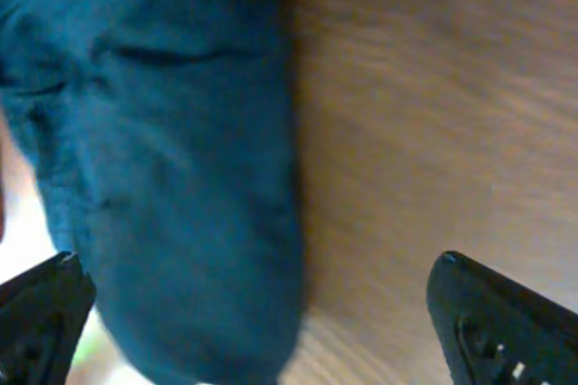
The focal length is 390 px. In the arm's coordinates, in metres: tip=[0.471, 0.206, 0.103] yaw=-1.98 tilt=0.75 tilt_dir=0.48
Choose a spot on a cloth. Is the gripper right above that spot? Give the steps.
Cloth: at (179, 137)
Spot straight below the gripper: (396, 247)
Gap right in the picture ≈ -0.069 m
Gap up in the picture ≈ 0.049 m
Picture right, in the arm's axes = (cos(yaw), sin(yaw)) = (cos(-1.98), sin(-1.98)) = (-0.398, -0.917)
Picture up, in the arm's axes = (-sin(yaw), cos(yaw)) = (0.917, -0.398)
Move = gap right × picture right + gap up × picture up = -0.069 × (-0.398, -0.917) + 0.049 × (0.917, -0.398) = (0.072, 0.044) m
New position = tip + move = (0.471, 0.206) + (0.072, 0.044) = (0.543, 0.250) m
Distance to move = √(0.072² + 0.044²) = 0.084 m
Lined up (within 0.02 m)? 0.084 ≥ 0.02, so no
